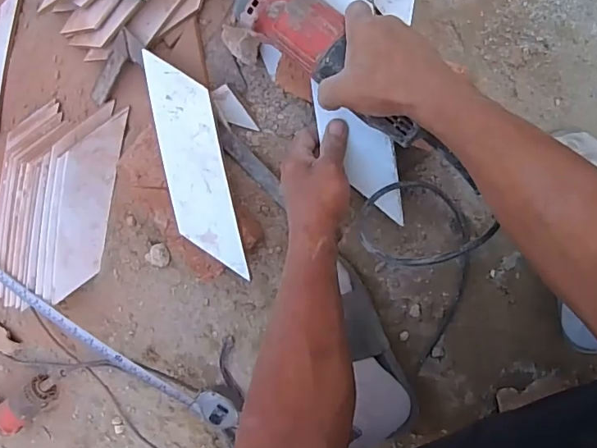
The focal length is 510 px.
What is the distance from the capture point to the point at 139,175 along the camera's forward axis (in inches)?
23.27

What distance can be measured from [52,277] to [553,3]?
2.431 feet

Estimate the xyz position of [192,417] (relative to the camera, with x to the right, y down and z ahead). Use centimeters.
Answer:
(-16.3, 29.2, 71.6)

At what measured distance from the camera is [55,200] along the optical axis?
634 millimetres

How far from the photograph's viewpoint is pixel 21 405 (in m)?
0.794

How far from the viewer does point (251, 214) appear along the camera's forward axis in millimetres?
607

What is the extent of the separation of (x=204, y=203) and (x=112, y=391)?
0.437 m

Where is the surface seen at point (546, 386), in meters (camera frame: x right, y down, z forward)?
(0.291, 0.195, 0.527)

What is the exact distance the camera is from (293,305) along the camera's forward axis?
1.310 feet

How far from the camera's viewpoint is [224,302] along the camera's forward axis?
0.656 metres

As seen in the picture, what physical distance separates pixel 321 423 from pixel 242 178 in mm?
327

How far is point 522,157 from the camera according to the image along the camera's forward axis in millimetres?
301

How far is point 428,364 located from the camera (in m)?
0.590

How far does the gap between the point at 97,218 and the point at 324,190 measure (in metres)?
0.382

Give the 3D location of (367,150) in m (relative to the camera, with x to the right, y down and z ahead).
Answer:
(0.067, -0.072, 0.486)

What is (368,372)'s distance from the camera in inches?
21.60
